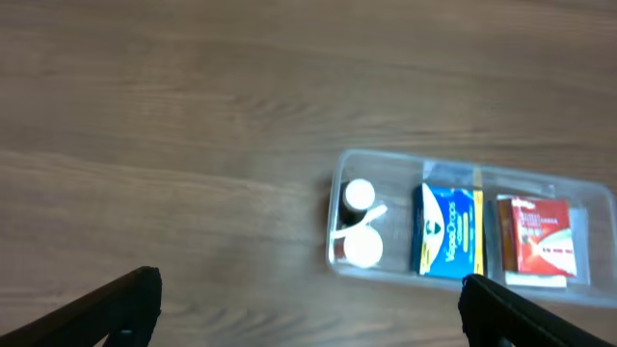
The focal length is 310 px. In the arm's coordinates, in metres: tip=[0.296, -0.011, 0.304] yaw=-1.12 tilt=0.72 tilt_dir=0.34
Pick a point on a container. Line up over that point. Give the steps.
Container: pixel (395, 173)
Where the gripper would land: (283, 263)
Gap right in the picture ≈ 0.133 m
Gap up in the picture ≈ 0.109 m
Picture right, in the arm's axes = (cos(yaw), sin(yaw)) = (cos(-1.12), sin(-1.12)) = (0.436, -0.900)
Picture up, in the arm's axes = (-sin(yaw), cos(yaw)) = (0.900, 0.436)
Move = gap right × picture right + gap up × picture up = 0.133 × (0.436, -0.900) + 0.109 × (0.900, 0.436) = (0.156, -0.072) m
New position = tip + move = (0.296, -0.011) + (0.156, -0.072) = (0.452, -0.083) m
Length of the move = √(0.156² + (-0.072)²) = 0.172 m
Lined up before the move (within 0.02 m)? 0.172 ≥ 0.02, so no
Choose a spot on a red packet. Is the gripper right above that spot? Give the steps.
Red packet: pixel (541, 218)
Where the gripper would land: (283, 263)
Gap right in the picture ≈ 0.295 m
Gap up in the picture ≈ 0.053 m
Picture right, in the arm's axes = (cos(yaw), sin(yaw)) = (cos(-1.12), sin(-1.12)) = (0.436, -0.900)
Picture up, in the arm's axes = (-sin(yaw), cos(yaw)) = (0.900, 0.436)
Move = gap right × picture right + gap up × picture up = 0.295 × (0.436, -0.900) + 0.053 × (0.900, 0.436) = (0.176, -0.242) m
New position = tip + move = (0.296, -0.011) + (0.176, -0.242) = (0.472, -0.253) m
Length of the move = √(0.176² + (-0.242)²) = 0.299 m
Lined up (within 0.02 m)? 0.299 ≥ 0.02, so no
